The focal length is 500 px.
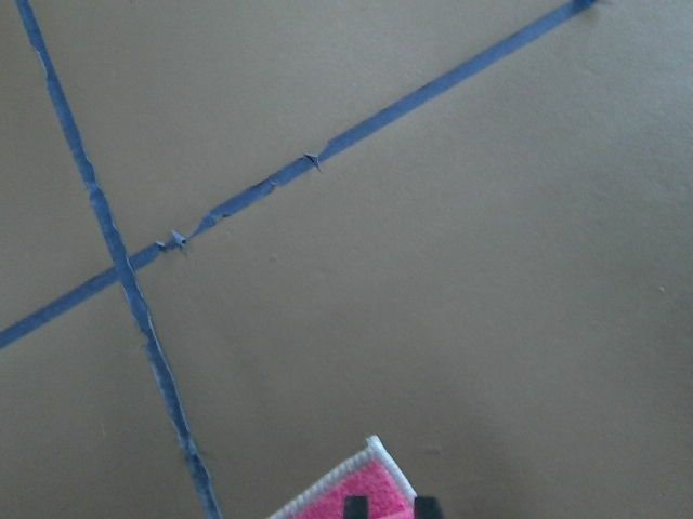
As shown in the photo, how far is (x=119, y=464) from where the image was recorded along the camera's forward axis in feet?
0.838

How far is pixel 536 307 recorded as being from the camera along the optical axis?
24.3 cm

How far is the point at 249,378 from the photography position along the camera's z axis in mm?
257

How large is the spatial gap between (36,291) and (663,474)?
33.9 cm

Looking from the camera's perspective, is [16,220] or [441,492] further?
[16,220]

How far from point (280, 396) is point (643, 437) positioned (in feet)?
0.545

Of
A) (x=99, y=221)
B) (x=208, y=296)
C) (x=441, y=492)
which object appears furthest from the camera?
(x=99, y=221)

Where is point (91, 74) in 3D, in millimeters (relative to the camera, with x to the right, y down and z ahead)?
(-176, -127, 343)

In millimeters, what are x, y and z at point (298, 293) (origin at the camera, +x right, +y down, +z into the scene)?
(-26, 19, 267)

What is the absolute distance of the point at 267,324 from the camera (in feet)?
0.868

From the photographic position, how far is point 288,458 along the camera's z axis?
240 millimetres

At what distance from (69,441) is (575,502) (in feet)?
0.822

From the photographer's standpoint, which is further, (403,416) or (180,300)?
(180,300)

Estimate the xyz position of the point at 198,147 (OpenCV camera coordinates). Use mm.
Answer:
(-92, -68, 308)

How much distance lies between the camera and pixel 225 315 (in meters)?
0.271

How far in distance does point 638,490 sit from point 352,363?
0.135 m

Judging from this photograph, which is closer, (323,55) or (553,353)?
(553,353)

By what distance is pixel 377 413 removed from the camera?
9.45 inches

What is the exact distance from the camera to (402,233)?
10.51 inches

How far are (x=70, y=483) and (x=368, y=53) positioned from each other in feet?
0.958

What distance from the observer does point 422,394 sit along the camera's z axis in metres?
0.239

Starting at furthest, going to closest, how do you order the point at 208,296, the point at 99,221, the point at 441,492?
the point at 99,221 → the point at 208,296 → the point at 441,492

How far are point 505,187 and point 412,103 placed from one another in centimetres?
7.4
